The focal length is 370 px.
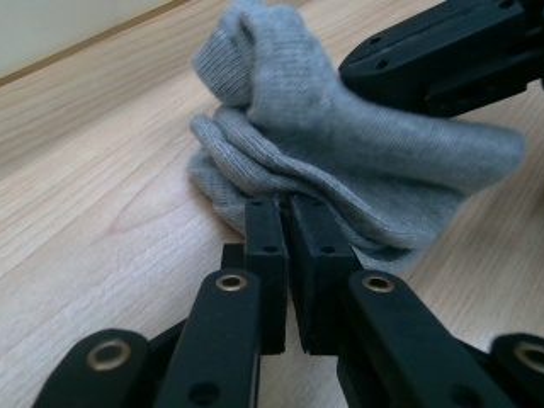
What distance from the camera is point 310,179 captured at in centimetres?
9.2

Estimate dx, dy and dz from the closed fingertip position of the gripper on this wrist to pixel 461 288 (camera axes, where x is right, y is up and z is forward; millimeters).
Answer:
(59, -19, 8)

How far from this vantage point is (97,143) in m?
0.13

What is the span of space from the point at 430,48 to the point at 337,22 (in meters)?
0.13

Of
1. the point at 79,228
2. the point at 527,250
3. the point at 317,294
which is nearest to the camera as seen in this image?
the point at 317,294

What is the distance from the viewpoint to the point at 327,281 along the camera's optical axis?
2.83 inches

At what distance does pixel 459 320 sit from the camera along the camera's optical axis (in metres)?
0.12

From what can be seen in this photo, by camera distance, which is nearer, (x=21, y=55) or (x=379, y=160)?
(x=379, y=160)

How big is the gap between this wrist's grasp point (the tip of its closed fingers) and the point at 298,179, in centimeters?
2.4

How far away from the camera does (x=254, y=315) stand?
58 millimetres

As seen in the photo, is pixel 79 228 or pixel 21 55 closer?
pixel 79 228

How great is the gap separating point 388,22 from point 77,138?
0.554 ft

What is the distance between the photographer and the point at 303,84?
3.42 inches

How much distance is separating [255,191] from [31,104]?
0.340 ft

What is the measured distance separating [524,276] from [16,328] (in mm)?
158

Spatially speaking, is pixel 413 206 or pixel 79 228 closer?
pixel 413 206

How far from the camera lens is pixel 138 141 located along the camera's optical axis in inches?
5.33

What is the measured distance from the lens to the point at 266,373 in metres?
0.10

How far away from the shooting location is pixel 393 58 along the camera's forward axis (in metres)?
0.09

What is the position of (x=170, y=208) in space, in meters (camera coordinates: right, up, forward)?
(-0.034, -0.001, 0.122)

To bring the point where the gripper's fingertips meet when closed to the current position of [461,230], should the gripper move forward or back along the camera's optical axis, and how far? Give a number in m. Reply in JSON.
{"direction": "forward", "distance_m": 0.021}

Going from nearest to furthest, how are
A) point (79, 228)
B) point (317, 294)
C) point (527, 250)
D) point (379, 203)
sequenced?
point (317, 294) → point (379, 203) → point (79, 228) → point (527, 250)

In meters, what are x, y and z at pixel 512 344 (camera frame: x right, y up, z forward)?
(0.035, -0.020, 0.056)

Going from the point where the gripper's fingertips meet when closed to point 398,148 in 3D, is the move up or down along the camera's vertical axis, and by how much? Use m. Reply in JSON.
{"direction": "up", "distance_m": 0.021}

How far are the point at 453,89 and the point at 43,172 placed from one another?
12.7 centimetres

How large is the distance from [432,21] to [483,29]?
1.6 centimetres

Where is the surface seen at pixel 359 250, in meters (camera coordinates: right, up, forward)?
(0.023, -0.013, 0.100)
